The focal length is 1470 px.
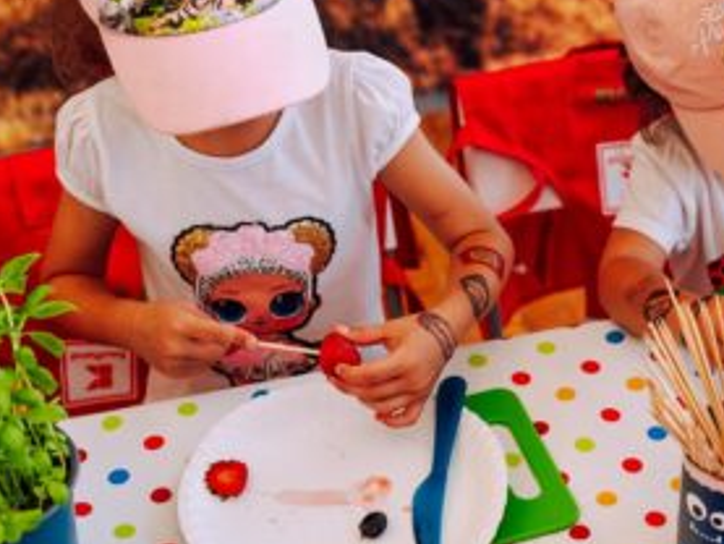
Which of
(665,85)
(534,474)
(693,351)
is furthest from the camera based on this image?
(665,85)

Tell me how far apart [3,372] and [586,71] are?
967 millimetres

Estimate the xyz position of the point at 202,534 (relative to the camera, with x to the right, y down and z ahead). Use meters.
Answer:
(-0.13, 0.22, 1.26)

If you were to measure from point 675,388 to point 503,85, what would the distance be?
79 cm

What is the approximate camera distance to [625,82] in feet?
5.90

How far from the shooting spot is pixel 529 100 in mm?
1829

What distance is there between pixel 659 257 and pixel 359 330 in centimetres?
38

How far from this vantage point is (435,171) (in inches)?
66.9

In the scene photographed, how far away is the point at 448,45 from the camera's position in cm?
347

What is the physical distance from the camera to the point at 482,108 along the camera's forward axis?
182 cm

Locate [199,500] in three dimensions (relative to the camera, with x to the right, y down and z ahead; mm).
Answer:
(-138, 198, 1294)

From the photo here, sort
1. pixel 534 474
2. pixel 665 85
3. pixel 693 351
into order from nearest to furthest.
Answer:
1. pixel 693 351
2. pixel 534 474
3. pixel 665 85

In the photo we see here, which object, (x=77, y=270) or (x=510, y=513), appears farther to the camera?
(x=77, y=270)

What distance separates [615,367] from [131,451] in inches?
18.3

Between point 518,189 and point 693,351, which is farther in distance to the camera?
point 518,189

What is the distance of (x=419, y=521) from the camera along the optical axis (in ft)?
4.05

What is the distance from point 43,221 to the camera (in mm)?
1784

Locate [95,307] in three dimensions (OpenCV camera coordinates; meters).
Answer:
(-0.27, 0.04, 1.59)

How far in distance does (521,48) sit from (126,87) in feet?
7.00

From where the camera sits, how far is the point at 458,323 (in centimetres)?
148

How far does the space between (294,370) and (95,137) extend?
339 millimetres

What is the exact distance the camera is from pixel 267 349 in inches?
57.3

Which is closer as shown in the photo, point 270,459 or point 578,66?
point 270,459
